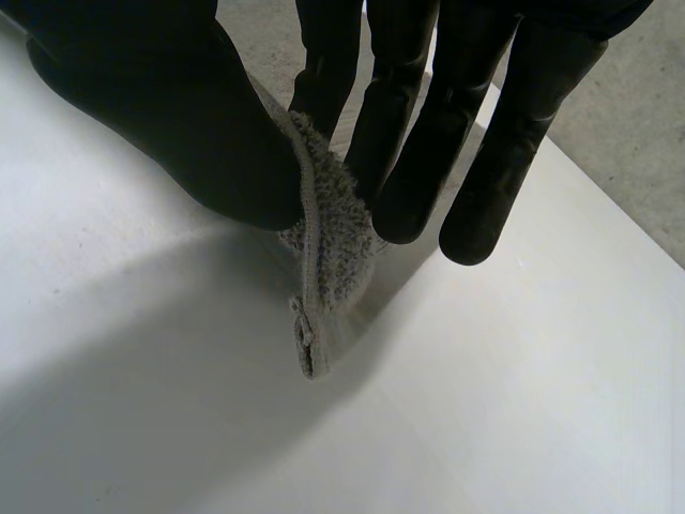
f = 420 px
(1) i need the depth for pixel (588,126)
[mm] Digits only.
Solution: 562
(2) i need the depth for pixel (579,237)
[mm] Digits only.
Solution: 466
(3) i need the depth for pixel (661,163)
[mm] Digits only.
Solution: 528
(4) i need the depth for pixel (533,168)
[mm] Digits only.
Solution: 505
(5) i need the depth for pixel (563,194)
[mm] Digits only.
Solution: 506
